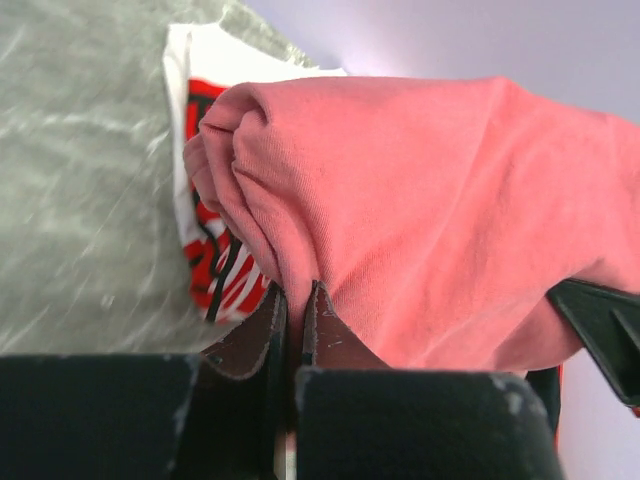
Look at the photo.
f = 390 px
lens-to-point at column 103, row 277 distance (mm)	262
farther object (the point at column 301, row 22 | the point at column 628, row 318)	point at column 301, row 22
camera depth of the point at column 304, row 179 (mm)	130
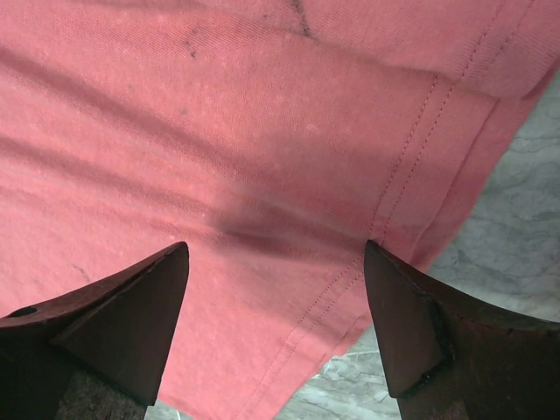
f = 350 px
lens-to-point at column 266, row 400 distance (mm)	226
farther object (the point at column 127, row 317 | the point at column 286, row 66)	point at column 286, row 66
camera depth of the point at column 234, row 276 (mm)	178
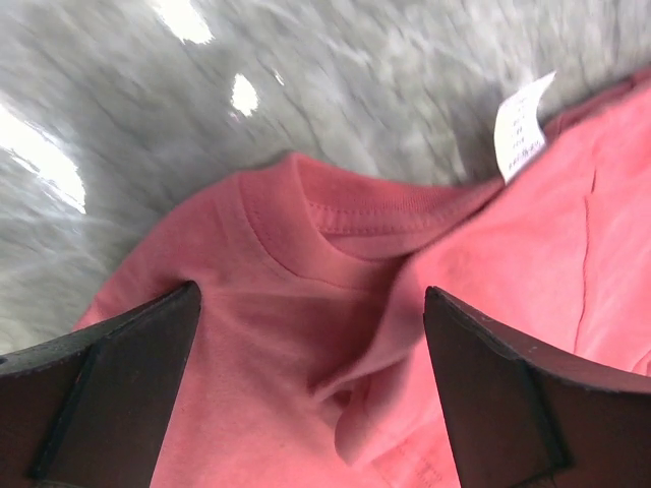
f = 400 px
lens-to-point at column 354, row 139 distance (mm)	150
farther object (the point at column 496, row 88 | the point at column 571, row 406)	point at column 496, row 88
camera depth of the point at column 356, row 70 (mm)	140
